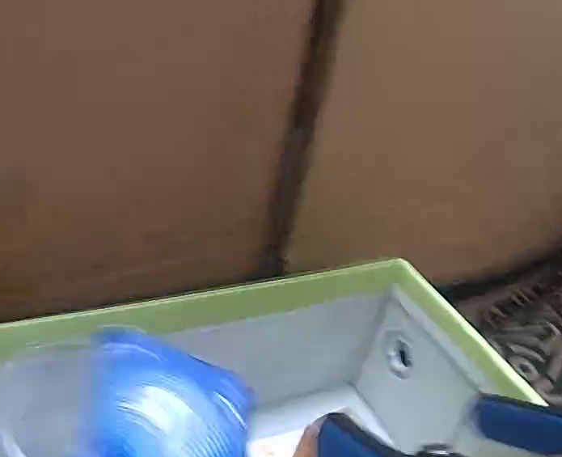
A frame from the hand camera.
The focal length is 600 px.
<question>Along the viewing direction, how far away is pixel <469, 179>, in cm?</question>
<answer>38.7</answer>
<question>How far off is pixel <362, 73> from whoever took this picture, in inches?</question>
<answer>11.0</answer>
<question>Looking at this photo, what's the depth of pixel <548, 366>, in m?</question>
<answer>0.401</answer>
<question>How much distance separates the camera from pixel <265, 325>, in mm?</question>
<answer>256</answer>
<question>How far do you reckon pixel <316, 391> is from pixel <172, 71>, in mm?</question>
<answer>173</answer>
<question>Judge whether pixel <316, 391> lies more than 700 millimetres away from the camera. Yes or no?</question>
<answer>no</answer>
